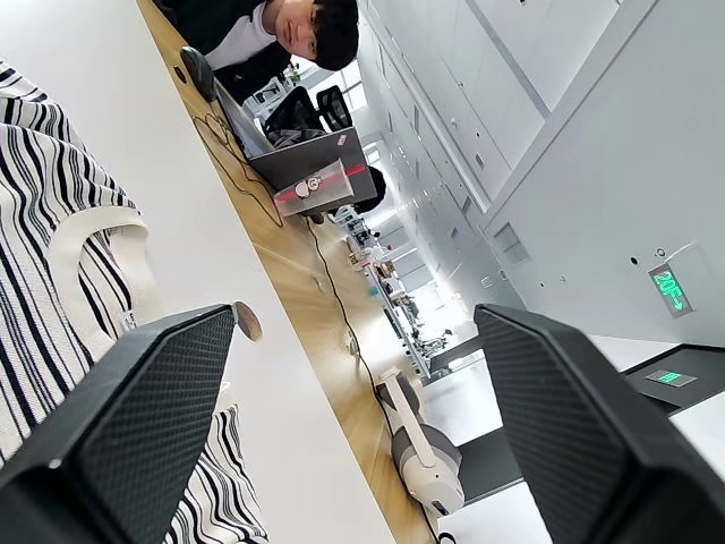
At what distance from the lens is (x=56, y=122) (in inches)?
8.77

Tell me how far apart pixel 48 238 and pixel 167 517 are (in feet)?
0.629

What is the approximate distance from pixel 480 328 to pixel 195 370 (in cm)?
7.5

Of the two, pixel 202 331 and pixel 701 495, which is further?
pixel 202 331

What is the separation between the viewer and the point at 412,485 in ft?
1.826

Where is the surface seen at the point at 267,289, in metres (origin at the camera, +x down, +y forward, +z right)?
(-0.004, 0.443, -0.118)

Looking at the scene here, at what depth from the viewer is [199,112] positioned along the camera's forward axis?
1.854 ft

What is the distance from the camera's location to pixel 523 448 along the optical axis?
7.6 cm

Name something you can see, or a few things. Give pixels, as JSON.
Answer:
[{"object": "small green lit sign", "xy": [667, 290]}]

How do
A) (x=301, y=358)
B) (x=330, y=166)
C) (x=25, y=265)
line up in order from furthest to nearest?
(x=330, y=166) > (x=301, y=358) > (x=25, y=265)

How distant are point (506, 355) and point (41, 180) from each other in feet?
0.853

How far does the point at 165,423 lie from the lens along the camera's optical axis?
0.227 feet

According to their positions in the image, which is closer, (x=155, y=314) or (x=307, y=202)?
(x=155, y=314)

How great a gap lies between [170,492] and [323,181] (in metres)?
0.720

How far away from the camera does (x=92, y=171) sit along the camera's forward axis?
0.760 ft

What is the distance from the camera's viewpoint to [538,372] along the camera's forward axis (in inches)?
2.73

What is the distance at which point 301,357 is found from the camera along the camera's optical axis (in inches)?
17.09

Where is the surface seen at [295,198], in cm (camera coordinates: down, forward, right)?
(-20.4, 74.8, -14.1)
